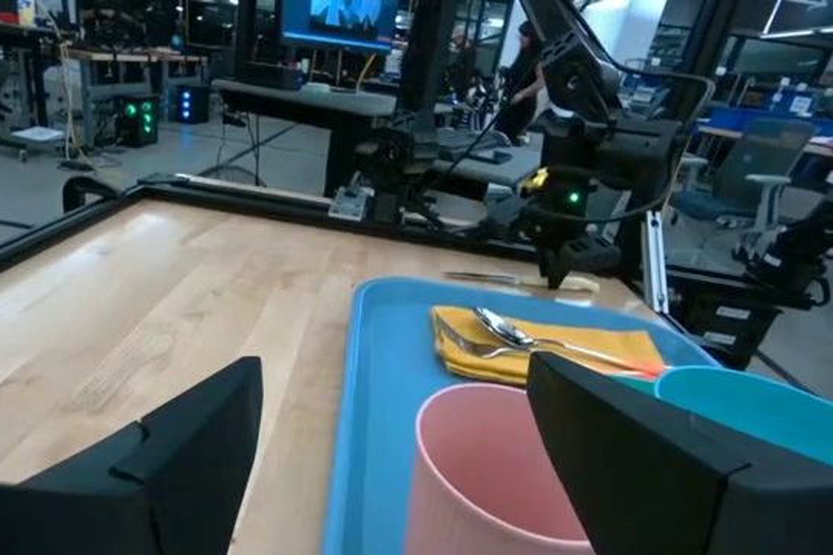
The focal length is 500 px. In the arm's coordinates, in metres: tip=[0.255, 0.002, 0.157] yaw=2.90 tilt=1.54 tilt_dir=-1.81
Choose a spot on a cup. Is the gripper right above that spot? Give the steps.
Cup: at (495, 463)
Spot straight below the gripper: below the image
Gap right in the image ~ 0.073 m
Gap up in the image ~ 0.084 m
Image right, in the arm's axes = (cos(yaw), sin(yaw)) = (cos(2.90), sin(2.90)) = (-0.971, 0.239)
Image up, in the arm's axes = (-sin(yaw), cos(yaw)) = (-0.239, -0.971)
Move = gap right * image right + gap up * image up = 0.073 * (-0.971, 0.239) + 0.084 * (-0.239, -0.971) = (-0.091, -0.064) m
New position = tip + move = (0.255, 0.002) + (-0.091, -0.064) = (0.164, -0.062) m
Length of the move = sqrt((-0.091)**2 + (-0.064)**2) = 0.111 m
Lined up (within 0.02 m)? 0.111 >= 0.02, so no
